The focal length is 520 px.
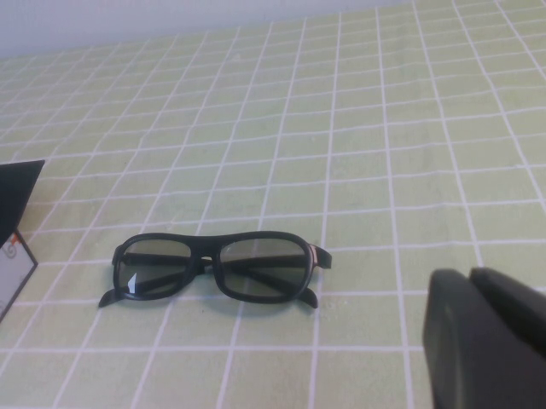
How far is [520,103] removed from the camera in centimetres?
45.1

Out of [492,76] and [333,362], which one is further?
[492,76]

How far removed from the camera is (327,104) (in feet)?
1.695

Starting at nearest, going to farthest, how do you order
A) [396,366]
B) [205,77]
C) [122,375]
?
[396,366] < [122,375] < [205,77]

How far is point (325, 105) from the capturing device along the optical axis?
1.692 feet

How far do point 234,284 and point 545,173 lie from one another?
0.236m

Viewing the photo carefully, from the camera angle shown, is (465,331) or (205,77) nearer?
(465,331)

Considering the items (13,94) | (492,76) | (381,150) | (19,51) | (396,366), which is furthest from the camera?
(19,51)

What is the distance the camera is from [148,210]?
0.431 metres

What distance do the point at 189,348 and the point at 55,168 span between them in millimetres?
295

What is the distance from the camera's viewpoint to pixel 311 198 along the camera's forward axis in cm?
40.2

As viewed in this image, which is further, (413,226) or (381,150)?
(381,150)

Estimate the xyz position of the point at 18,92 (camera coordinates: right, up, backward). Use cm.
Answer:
(-34.3, 16.7, -70.8)

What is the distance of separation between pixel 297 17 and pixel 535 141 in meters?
0.431

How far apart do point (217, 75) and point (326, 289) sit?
1.257 feet

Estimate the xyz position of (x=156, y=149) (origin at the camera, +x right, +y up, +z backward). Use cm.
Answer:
(-11.3, 6.5, -51.1)

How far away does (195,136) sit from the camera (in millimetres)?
516

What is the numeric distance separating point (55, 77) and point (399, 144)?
51.8cm

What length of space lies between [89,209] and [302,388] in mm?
264

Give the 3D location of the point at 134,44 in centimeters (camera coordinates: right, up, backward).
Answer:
(-20.4, 25.5, -77.6)

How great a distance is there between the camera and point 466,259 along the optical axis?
12.75 inches

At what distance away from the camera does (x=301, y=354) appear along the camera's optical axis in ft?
0.956

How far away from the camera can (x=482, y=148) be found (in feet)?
1.347
